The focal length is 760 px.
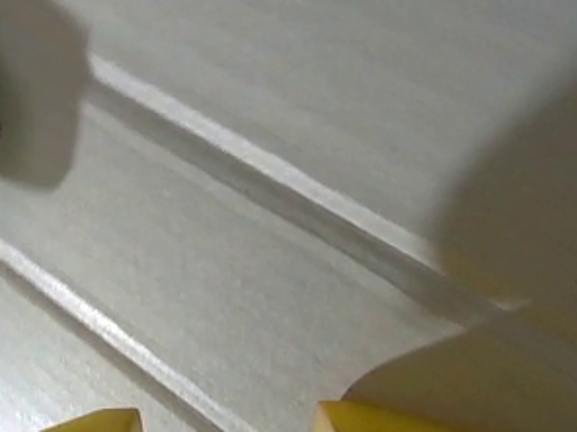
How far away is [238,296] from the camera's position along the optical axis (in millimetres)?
99

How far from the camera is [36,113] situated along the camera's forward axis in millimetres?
108

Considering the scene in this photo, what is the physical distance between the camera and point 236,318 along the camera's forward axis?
0.330 feet

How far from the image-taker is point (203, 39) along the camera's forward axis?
0.292ft

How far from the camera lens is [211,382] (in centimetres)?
10.7

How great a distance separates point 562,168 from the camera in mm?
73

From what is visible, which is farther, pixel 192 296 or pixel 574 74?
pixel 192 296

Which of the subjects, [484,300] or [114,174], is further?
[114,174]

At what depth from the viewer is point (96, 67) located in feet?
0.326

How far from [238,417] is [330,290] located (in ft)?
0.087

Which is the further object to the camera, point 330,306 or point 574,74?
point 330,306

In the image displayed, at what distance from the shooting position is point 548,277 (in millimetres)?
77

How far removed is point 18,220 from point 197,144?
0.041m

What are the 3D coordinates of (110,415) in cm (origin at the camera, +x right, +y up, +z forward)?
(-2.1, -2.3, 8.8)

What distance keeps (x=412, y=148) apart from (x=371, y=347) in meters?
0.025

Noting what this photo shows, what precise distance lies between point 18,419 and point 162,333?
4.5cm

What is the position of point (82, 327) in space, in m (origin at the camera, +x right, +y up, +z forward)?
(-0.032, -0.017, 0.118)

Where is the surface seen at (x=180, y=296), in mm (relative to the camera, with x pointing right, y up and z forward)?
(-15, -11, 105)

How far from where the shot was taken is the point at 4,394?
0.446 ft
